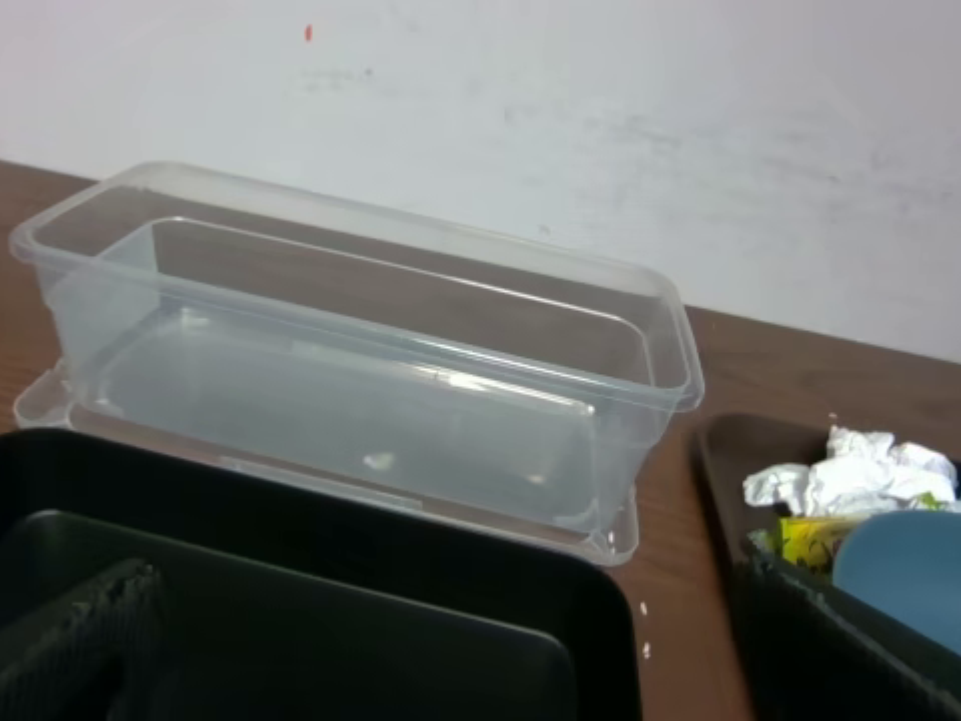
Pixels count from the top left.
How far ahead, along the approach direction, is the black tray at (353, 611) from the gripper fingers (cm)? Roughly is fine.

13 cm

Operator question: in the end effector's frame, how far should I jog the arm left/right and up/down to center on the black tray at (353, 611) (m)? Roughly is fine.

0.04 m left, 0.14 m down

